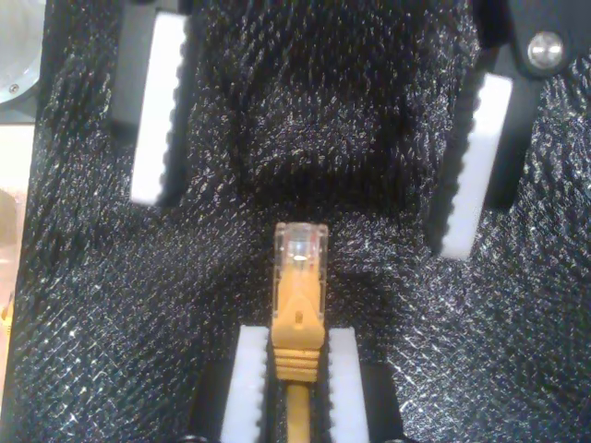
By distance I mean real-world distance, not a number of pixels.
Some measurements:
the point at (22,49)–the point at (531,196) distance = 43.9 cm
sensor-to-point at (22,49) distance = 49.9 cm
point-to-point distance the point at (236,233)–the point at (483,359) = 18.5 cm
the point at (236,233) camera depth = 39.5 cm
measured depth of the point at (560,425) = 35.9 cm
the point at (531,196) observed depth = 37.8 cm
